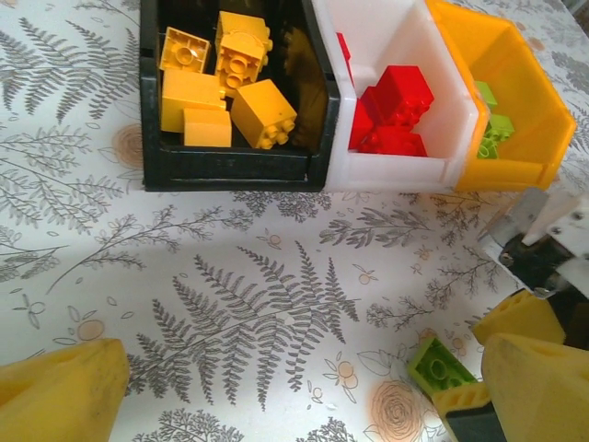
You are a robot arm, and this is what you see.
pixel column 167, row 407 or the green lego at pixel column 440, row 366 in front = pixel column 167, row 407
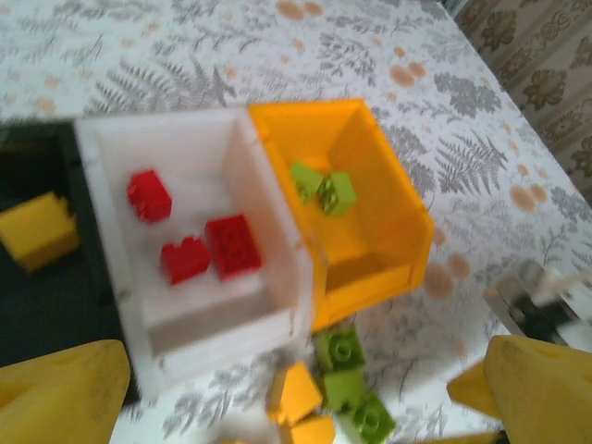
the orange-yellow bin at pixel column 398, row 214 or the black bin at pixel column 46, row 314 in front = the black bin
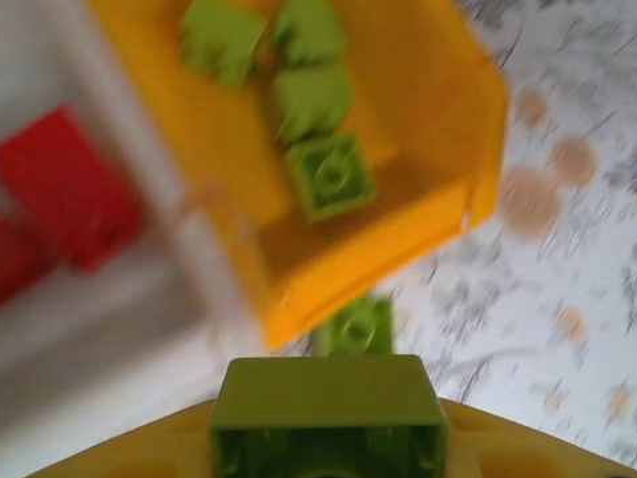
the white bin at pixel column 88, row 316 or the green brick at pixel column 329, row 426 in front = the green brick
